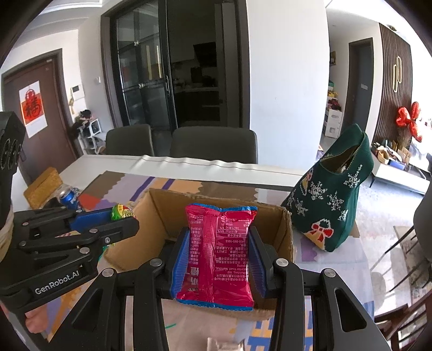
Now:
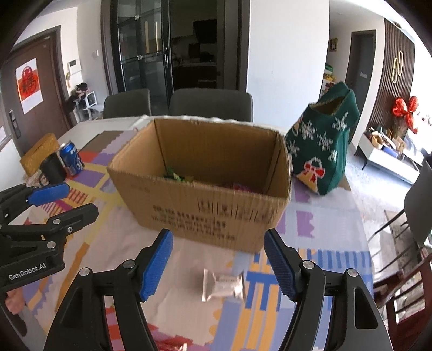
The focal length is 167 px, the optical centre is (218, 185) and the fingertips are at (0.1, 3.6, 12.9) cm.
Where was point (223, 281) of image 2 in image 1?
[225, 349]
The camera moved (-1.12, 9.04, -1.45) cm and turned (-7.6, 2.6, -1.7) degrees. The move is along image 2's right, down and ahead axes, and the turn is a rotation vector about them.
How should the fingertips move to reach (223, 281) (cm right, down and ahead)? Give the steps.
Same point in image 1: (225, 349)
Lens distortion: too large to triangulate
Estimated depth ≈ 20.4 cm
Right of the camera ≈ 0.7 cm
Down from the camera ≈ 13.3 cm
From the fingertips = (right, down, depth) - fingertips = (0.7, 13.3, 20.4) - (0.1, 3.6, 12.9) = (0.6, 9.7, 7.5) cm
Between the fingers? no
